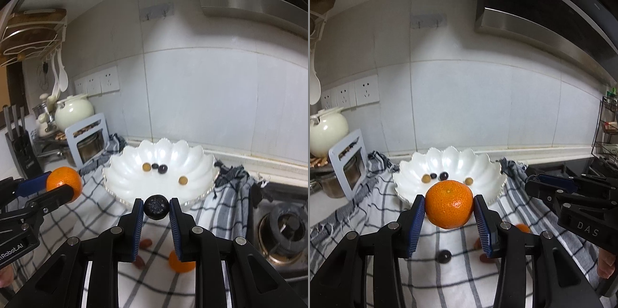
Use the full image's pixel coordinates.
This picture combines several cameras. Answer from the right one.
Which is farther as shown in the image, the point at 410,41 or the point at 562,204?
the point at 410,41

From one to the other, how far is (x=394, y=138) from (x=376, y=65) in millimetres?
261

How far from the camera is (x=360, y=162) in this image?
0.400 metres

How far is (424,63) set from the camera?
14.56 inches

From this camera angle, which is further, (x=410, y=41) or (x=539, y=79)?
(x=539, y=79)

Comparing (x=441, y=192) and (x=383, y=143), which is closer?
(x=441, y=192)

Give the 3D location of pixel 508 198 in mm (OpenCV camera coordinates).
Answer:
(121, 117, 362)

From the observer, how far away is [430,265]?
19.8 centimetres

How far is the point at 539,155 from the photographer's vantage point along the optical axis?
23.12 inches

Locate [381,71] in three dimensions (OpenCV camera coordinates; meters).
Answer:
(-0.247, -0.263, 0.345)

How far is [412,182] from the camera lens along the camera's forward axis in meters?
0.380

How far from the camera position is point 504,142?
0.544m

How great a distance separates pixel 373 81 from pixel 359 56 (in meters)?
0.120

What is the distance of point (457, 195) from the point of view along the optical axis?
0.110 metres

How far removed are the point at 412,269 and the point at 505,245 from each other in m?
0.225

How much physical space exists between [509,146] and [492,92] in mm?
221

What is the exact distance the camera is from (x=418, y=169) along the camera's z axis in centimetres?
41.7
